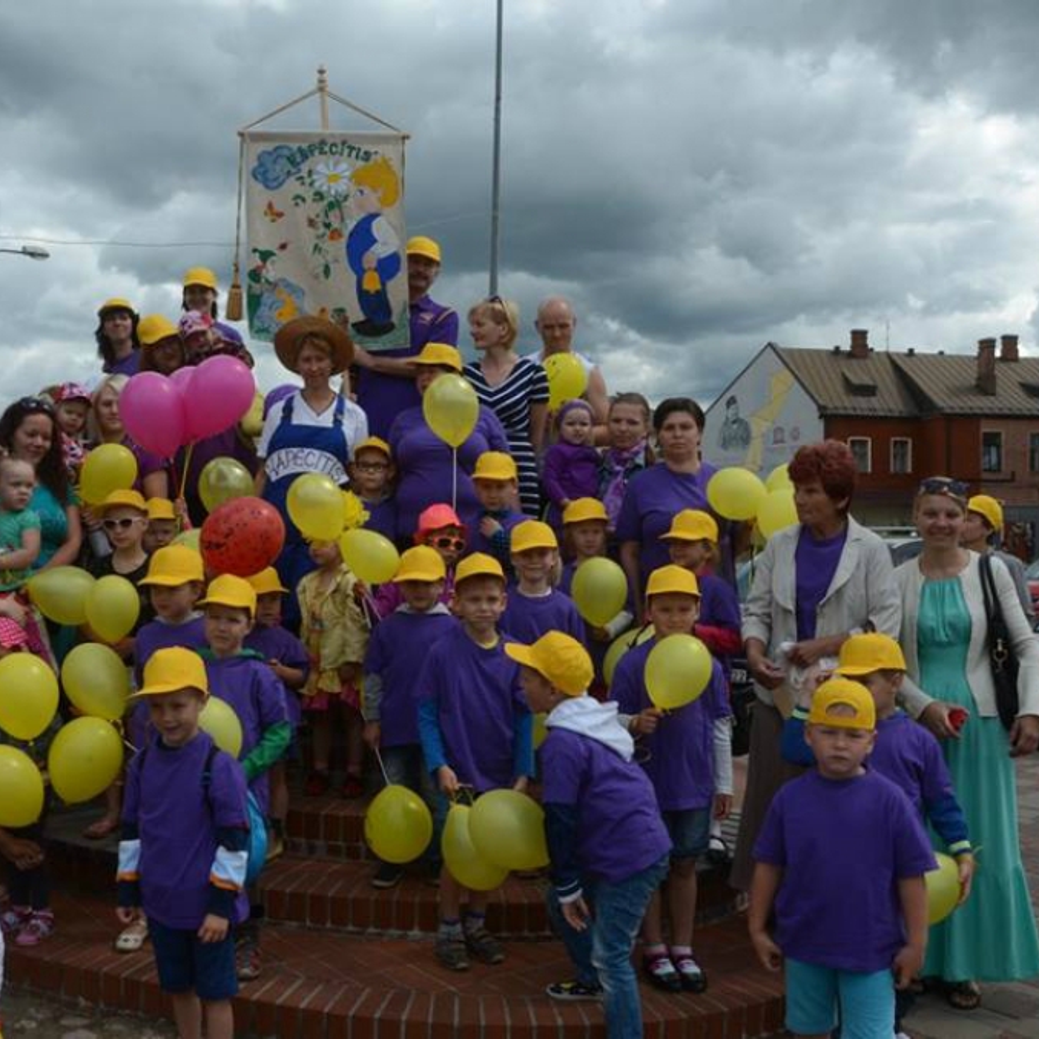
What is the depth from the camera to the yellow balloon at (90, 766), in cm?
408.2
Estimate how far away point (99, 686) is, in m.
4.301
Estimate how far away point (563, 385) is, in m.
6.406
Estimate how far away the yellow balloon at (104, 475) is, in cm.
535.2
